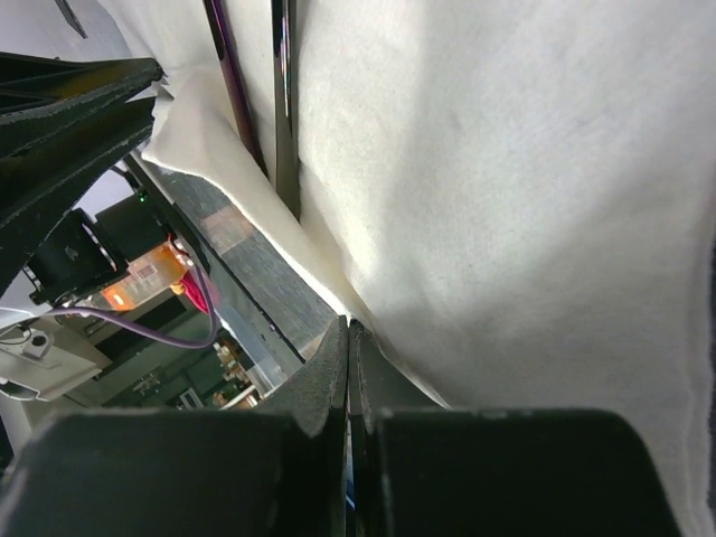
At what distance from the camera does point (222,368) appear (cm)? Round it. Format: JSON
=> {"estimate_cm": 516}
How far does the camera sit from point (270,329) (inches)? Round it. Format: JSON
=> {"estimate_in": 14}
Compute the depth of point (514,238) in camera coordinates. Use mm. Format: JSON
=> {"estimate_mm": 63}
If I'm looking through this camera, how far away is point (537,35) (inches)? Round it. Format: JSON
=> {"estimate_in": 2}
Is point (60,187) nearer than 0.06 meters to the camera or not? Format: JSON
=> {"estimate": false}
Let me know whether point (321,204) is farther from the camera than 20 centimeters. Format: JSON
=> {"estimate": false}
